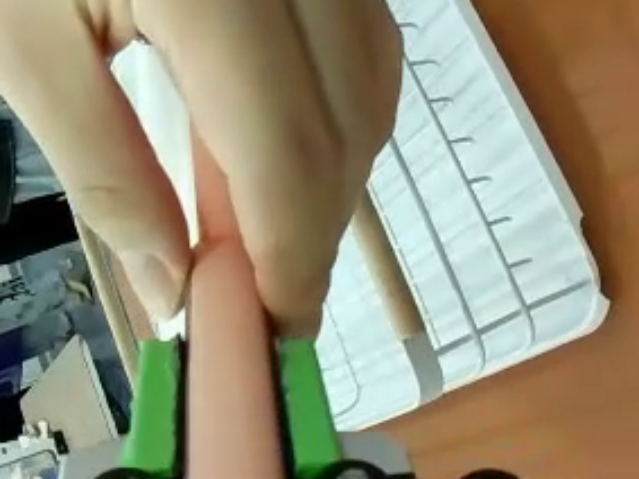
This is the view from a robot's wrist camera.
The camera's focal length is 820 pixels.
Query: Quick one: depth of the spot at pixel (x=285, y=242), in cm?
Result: 17
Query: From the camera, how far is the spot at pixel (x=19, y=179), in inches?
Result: 81
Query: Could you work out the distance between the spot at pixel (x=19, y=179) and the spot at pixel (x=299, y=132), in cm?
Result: 206
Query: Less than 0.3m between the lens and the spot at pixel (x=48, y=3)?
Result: yes
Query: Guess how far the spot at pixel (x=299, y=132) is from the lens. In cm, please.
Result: 17
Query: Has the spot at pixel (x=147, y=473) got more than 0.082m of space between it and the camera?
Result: yes
